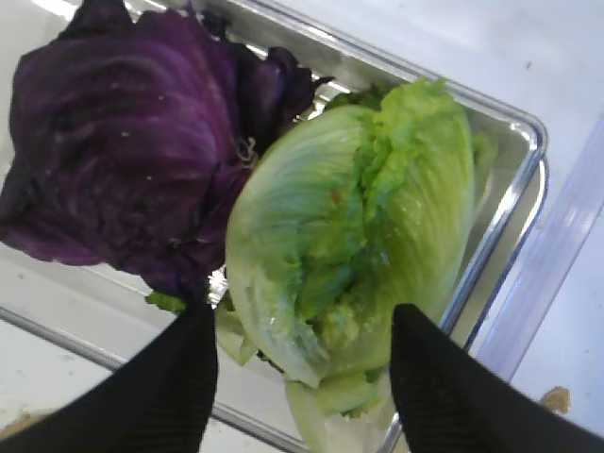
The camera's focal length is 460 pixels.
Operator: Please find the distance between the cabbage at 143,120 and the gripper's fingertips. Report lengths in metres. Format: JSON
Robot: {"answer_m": 0.093}
